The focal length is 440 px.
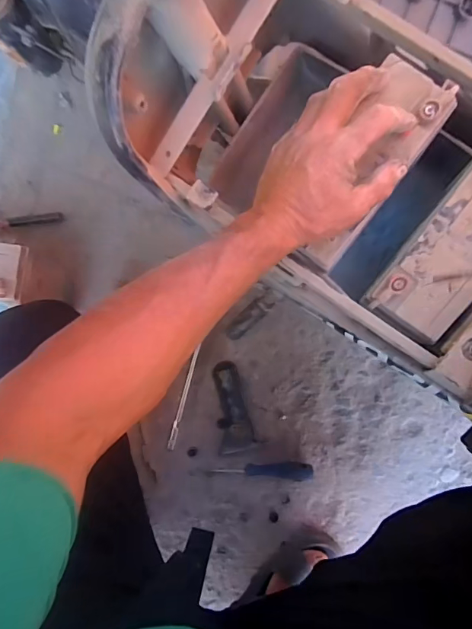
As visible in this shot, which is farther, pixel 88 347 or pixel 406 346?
pixel 406 346

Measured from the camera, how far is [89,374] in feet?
0.90

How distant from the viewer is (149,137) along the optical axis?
47.3 centimetres

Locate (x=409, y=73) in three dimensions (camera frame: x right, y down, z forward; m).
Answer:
(0.148, -0.205, 0.401)

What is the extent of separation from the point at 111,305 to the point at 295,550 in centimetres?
53.3

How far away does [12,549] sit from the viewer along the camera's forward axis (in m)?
0.20

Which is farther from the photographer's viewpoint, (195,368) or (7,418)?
(195,368)

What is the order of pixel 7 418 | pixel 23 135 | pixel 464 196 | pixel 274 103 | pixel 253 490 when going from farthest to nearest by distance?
pixel 23 135 > pixel 253 490 > pixel 274 103 > pixel 464 196 > pixel 7 418

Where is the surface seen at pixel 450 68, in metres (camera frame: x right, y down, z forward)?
(0.185, -0.210, 0.405)

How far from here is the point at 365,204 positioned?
382 mm

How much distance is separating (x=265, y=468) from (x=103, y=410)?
17.85 inches

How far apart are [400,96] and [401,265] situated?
5.73 inches

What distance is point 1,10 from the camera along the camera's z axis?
1.361 feet

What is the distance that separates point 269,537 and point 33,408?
0.53 metres

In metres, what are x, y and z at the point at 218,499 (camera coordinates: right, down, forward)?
(-0.029, 0.298, 0.680)

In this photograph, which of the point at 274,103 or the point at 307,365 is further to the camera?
the point at 307,365

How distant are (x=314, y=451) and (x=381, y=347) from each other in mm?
302

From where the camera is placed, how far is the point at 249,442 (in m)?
0.67

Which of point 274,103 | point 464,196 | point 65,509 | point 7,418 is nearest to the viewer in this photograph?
point 65,509

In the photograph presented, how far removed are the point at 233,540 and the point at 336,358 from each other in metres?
0.34

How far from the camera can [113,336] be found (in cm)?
28.6

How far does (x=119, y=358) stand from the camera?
287mm

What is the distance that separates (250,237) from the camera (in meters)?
0.36
